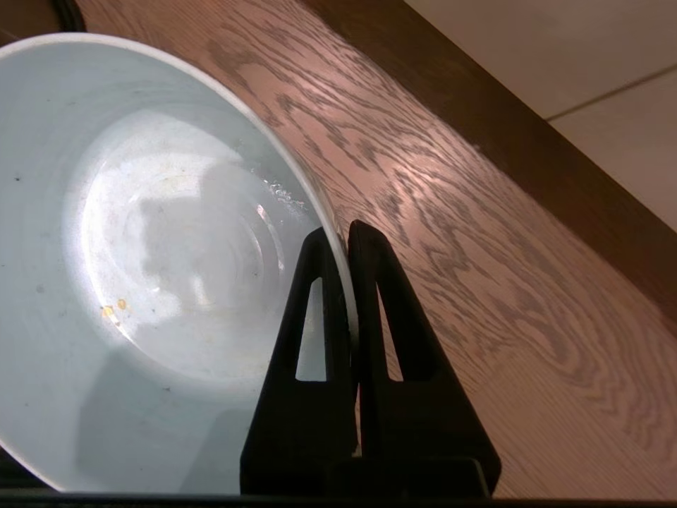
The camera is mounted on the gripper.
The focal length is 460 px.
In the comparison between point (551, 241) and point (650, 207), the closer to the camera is point (650, 207).
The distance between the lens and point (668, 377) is 66.6 centimetres.
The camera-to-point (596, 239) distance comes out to 64.9 centimetres.
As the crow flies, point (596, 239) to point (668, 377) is 22.1 centimetres.
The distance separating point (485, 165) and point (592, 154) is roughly 14.7 centimetres.
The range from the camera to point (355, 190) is 65.0 centimetres.
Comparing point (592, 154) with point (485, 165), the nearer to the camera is point (592, 154).
